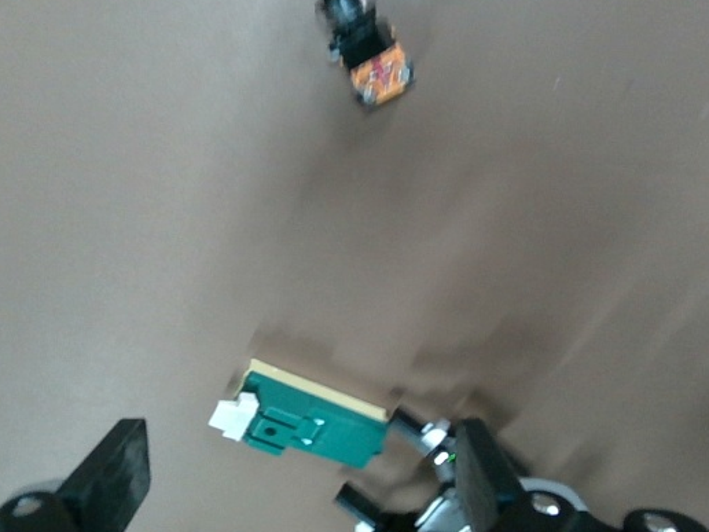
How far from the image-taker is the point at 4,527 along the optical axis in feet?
0.33

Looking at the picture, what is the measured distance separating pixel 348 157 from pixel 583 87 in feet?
0.52

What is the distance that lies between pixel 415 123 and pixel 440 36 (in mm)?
55

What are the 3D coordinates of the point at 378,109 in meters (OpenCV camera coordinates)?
(0.015, -0.102, 0.342)

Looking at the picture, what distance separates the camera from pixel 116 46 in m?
0.32

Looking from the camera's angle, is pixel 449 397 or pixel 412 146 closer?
pixel 412 146

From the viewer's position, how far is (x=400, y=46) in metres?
0.33

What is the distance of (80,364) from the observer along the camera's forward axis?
40.9 centimetres

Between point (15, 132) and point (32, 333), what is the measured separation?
155mm

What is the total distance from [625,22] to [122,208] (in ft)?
1.14

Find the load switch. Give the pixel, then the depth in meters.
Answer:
(305, 419), 0.403 meters

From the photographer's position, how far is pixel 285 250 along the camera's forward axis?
380mm

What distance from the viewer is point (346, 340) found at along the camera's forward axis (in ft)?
1.36

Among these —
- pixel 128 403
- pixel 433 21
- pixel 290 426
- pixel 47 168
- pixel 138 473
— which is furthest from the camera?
pixel 128 403

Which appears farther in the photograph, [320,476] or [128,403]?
[320,476]

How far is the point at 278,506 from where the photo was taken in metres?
0.48

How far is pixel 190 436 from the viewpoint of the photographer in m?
0.45

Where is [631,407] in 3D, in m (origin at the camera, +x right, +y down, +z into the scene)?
(0.233, 0.119, 0.461)
